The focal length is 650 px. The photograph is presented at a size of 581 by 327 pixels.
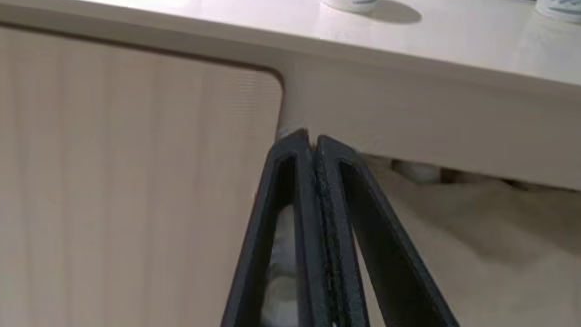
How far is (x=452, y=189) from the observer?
3.059 feet

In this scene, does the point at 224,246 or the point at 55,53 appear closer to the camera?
the point at 55,53

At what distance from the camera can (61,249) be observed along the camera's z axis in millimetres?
701

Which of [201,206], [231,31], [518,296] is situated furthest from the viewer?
[518,296]

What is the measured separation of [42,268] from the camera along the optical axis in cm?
71.9

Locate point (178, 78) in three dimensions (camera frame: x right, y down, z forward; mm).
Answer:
(-102, -76, 587)

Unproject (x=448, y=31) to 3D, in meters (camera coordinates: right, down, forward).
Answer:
(0.149, -0.126, 0.638)

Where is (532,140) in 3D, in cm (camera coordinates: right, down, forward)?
(21.8, -2.1, 60.9)

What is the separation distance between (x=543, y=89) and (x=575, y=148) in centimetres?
7.2

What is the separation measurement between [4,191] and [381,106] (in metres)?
0.392

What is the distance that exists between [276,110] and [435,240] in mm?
371

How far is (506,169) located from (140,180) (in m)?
0.352

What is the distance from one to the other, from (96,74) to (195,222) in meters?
0.180

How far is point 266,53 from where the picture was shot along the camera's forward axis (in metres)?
0.581

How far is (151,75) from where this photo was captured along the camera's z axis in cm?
58.8

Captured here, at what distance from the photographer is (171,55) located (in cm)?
57.9

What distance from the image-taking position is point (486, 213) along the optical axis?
90.1 cm

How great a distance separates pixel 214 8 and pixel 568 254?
0.553 meters

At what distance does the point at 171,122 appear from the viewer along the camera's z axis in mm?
611

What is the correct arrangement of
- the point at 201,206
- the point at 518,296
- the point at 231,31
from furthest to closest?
1. the point at 518,296
2. the point at 201,206
3. the point at 231,31

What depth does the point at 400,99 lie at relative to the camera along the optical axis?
23.41 inches

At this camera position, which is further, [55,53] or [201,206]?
[201,206]

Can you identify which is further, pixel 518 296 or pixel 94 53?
pixel 518 296
